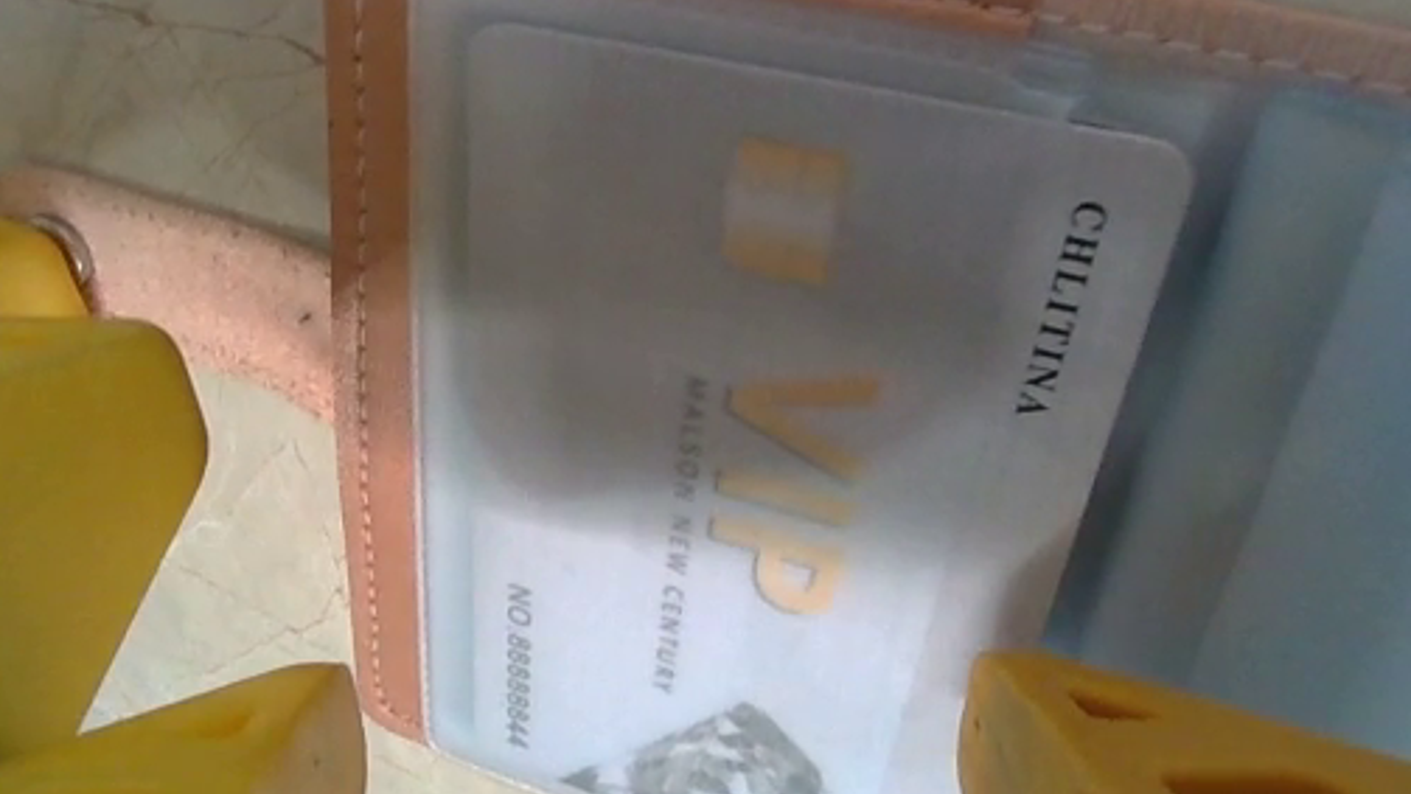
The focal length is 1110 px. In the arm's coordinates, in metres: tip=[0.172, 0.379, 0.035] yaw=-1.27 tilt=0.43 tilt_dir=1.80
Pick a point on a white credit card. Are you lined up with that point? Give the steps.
White credit card: pixel (800, 329)
Where the gripper would land: (722, 613)
Gap right in the image ≈ 0.005 m
Gap up in the image ≈ 0.031 m
Image right, in the arm's axes = (cos(yaw), sin(yaw)) = (cos(-1.27), sin(-1.27)) = (0.296, -0.955)
Image up, in the arm's axes = (-sin(yaw), cos(yaw)) = (0.955, 0.296)
Move = gap right × image right + gap up × image up = 0.005 × (0.296, -0.955) + 0.031 × (0.955, 0.296) = (0.031, 0.004) m
New position = tip + move = (0.172, 0.379) + (0.031, 0.004) = (0.203, 0.383) m
Distance to move = √(0.031² + 0.004²) = 0.031 m
Lined up (within 0.02 m)? 0.031 ≥ 0.02, so no
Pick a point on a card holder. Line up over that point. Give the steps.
Card holder: pixel (795, 270)
Where the gripper would land: (722, 613)
Gap right in the image ≈ 0.005 m
Gap up in the image ≈ 0.036 m
Image right, in the arm's axes = (cos(yaw), sin(yaw)) = (cos(-1.27), sin(-1.27)) = (0.296, -0.955)
Image up, in the arm's axes = (-sin(yaw), cos(yaw)) = (0.955, 0.296)
Move = gap right × image right + gap up × image up = 0.005 × (0.296, -0.955) + 0.036 × (0.955, 0.296) = (0.036, 0.006) m
New position = tip + move = (0.172, 0.379) + (0.036, 0.006) = (0.208, 0.385) m
Distance to move = √(0.036² + 0.006²) = 0.036 m
Lined up to begin with (within 0.02 m)? 0.036 ≥ 0.02, so no
